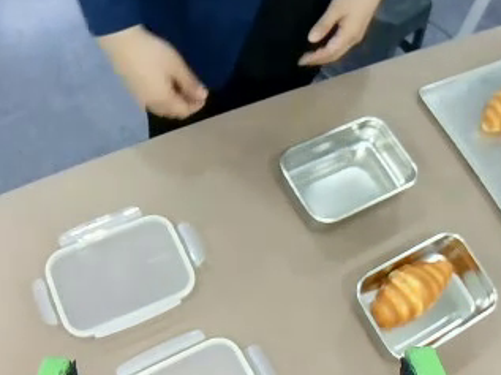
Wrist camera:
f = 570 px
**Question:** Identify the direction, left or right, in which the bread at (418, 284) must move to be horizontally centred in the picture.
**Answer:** Left.

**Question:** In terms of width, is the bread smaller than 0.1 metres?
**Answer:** Yes.

